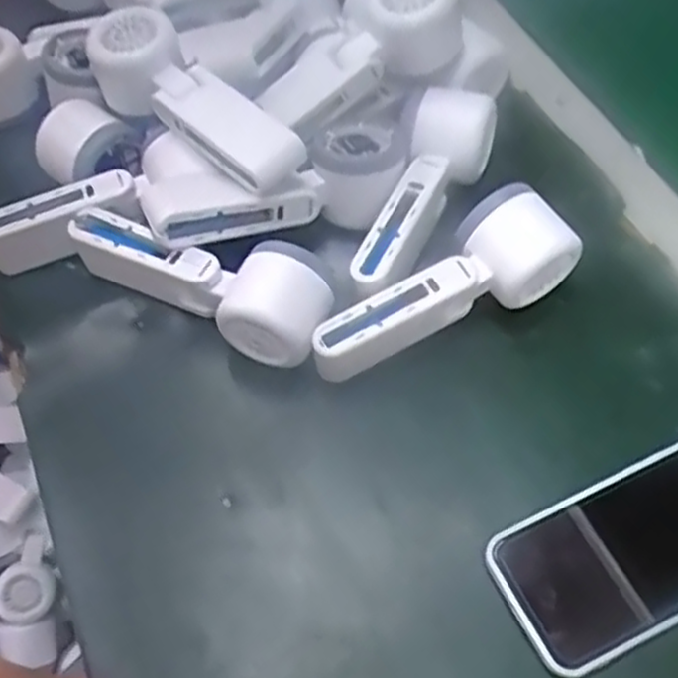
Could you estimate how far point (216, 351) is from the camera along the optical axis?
18.31 inches

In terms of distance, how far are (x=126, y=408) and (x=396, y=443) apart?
0.534 feet

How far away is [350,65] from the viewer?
46.9 centimetres

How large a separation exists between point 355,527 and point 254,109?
24.5 centimetres

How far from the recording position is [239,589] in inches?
15.34

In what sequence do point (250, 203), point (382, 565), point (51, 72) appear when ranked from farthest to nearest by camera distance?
point (51, 72), point (250, 203), point (382, 565)

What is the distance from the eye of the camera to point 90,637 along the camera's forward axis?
412 millimetres

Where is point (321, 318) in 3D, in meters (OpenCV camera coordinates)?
(-0.010, -0.011, 0.424)

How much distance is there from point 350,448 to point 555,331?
0.146m

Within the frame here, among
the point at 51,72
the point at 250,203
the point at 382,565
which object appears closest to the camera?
the point at 382,565

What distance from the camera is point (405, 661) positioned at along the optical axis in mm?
374

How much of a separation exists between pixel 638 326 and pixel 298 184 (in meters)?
0.218

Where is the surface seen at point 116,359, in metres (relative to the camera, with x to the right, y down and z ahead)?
(-0.128, 0.012, 0.440)

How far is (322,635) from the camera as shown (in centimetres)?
37.9

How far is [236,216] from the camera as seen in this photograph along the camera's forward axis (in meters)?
0.442

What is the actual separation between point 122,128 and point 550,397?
0.991ft

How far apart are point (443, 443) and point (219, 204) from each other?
18.2cm

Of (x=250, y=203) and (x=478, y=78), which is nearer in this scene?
(x=250, y=203)

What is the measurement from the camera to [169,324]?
1.489ft

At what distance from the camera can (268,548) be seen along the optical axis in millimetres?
396

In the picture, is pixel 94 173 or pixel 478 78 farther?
pixel 478 78

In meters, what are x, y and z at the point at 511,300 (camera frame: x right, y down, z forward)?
(0.100, -0.022, 0.452)

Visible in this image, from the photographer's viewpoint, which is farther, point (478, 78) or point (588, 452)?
point (478, 78)
